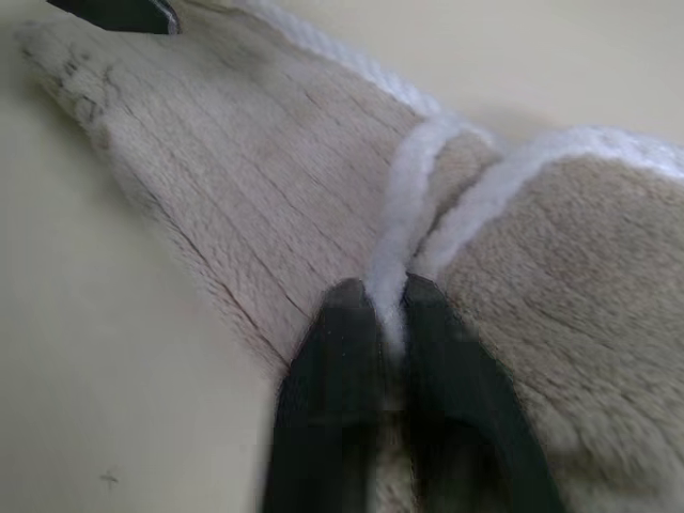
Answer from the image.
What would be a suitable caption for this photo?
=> Dark gripper fingers close on the white corded edge of a soft beige fabric item.
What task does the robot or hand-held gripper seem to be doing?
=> Gripping or handling fabric
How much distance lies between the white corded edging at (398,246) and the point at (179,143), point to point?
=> 3.4 in
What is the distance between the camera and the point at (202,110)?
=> 5.9 in
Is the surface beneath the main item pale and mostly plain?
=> Yes, it is a pale, mostly plain surface.
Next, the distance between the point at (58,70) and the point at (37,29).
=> 1.3 in
